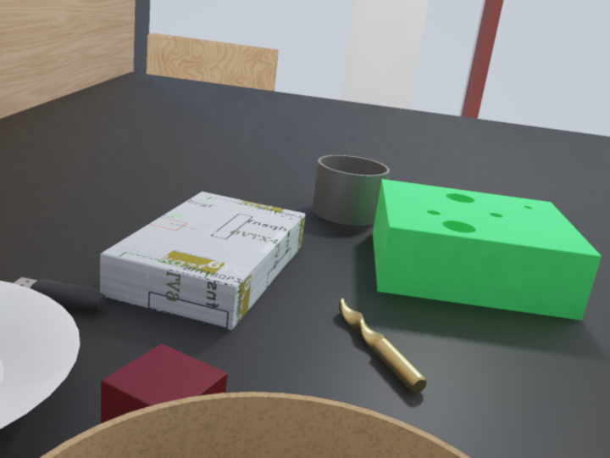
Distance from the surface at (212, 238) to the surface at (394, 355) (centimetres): 13.6
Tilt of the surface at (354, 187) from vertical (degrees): 1
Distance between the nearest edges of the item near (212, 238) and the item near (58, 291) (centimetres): 0.6
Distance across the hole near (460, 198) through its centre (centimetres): 2.2
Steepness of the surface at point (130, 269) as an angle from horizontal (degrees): 90
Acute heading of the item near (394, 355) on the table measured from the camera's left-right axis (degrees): 66
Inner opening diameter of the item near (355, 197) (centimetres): 5.7
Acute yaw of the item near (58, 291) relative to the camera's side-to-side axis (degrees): 9
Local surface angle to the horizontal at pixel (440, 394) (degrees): 0
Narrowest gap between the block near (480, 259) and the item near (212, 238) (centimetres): 5.4
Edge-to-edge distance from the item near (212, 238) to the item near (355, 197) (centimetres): 6.8
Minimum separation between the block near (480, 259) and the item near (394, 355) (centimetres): 4.1
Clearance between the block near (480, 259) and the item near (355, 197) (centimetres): 1.5
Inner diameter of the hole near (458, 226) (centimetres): 2.2
